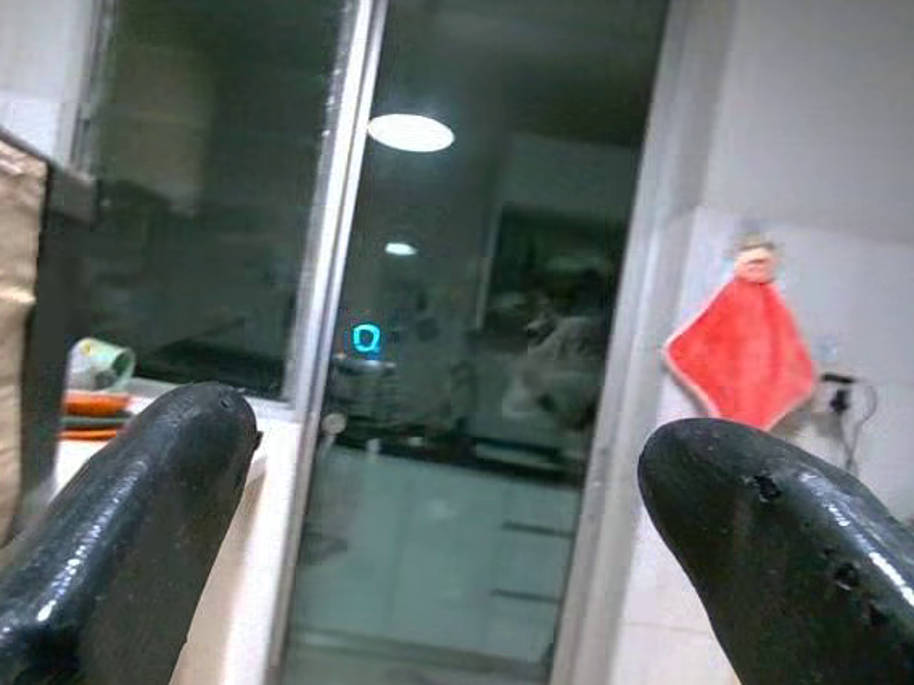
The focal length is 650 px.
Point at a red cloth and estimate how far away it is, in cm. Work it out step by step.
Pixel: (741, 386)
Edges: (703, 308), (794, 406)
Size in the image = √((794 - 703)² + (406 - 308)²) = 134 px
Physical size ≈ 20.0 cm
Distance = focal length · physical size / size in the image = 650 · 20.0 / 134 = 97.0 cm
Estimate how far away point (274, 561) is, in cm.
114.2
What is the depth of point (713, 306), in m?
1.030
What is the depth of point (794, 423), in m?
1.024
